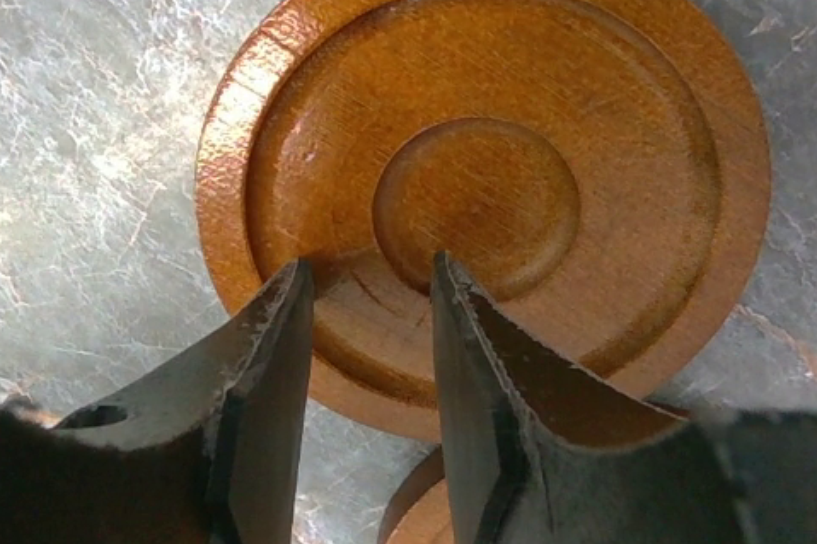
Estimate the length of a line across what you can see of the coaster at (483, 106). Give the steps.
Real span ≈ 10.9 cm
Edge pixels: (199, 233), (760, 115)
Span in pixels = √((760 - 199)² + (233 - 115)²) = 573 px
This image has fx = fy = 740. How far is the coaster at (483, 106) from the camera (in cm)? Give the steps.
Depth = focal length · real span / span in pixels = 740 · 10.9 / 573 = 14.1 cm
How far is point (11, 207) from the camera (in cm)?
16.1
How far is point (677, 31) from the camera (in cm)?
12.8
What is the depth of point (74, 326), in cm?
17.3
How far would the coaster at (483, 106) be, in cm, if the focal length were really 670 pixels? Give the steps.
Depth = focal length · real span / span in pixels = 670 · 10.9 / 573 = 12.7 cm
